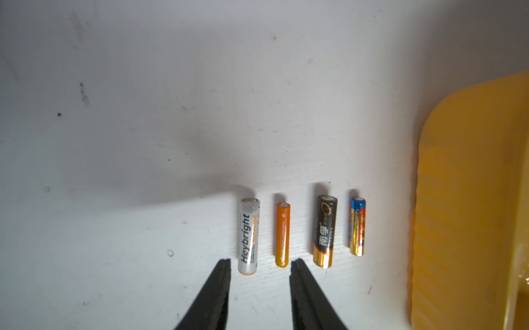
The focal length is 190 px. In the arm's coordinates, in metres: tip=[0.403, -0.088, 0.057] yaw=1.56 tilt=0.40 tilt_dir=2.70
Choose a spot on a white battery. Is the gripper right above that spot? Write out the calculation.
White battery: at (248, 225)
Spot straight below the gripper: (254, 236)
Offset right in the image ≈ -0.004 m
Offset up in the image ≈ 0.008 m
Image right, in the arm's axes = (cos(yaw), sin(yaw)) = (cos(1.56), sin(1.56)) = (0.011, 1.000)
Image up, in the arm's axes = (-sin(yaw), cos(yaw)) = (-1.000, 0.011)
Move = offset right × image right + offset up × image up = -0.004 × (0.011, 1.000) + 0.008 × (-1.000, 0.011) = (-0.008, -0.004) m
Target = tip + move = (0.403, -0.088) + (-0.008, -0.004) = (0.395, -0.092) m
Length of the move = √((-0.008)² + (-0.004)²) = 0.009 m
Lined up (within 0.02 m)? 0.009 < 0.02, so yes
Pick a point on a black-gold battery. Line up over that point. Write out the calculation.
Black-gold battery: at (326, 211)
Spot straight below the gripper: (254, 236)
Offset right in the image ≈ 0.051 m
Offset up in the image ≈ 0.014 m
Image right, in the arm's axes = (cos(yaw), sin(yaw)) = (cos(1.56), sin(1.56)) = (0.011, 1.000)
Image up, in the arm's axes = (-sin(yaw), cos(yaw)) = (-1.000, 0.011)
Move = offset right × image right + offset up × image up = 0.051 × (0.011, 1.000) + 0.014 × (-1.000, 0.011) = (-0.013, 0.051) m
Target = tip + move = (0.403, -0.088) + (-0.013, 0.051) = (0.390, -0.037) m
Length of the move = √((-0.013)² + 0.051²) = 0.053 m
Lined up to begin with (within 0.02 m)? 0.053 ≥ 0.02, so no
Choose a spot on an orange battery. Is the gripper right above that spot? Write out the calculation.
Orange battery: at (283, 206)
Spot straight below the gripper: (254, 236)
Offset right in the image ≈ 0.022 m
Offset up in the image ≈ 0.017 m
Image right, in the arm's axes = (cos(yaw), sin(yaw)) = (cos(1.56), sin(1.56)) = (0.011, 1.000)
Image up, in the arm's axes = (-sin(yaw), cos(yaw)) = (-1.000, 0.011)
Move = offset right × image right + offset up × image up = 0.022 × (0.011, 1.000) + 0.017 × (-1.000, 0.011) = (-0.017, 0.022) m
Target = tip + move = (0.403, -0.088) + (-0.017, 0.022) = (0.386, -0.066) m
Length of the move = √((-0.017)² + 0.022²) = 0.028 m
Lined up (within 0.02 m)? 0.028 ≥ 0.02, so no
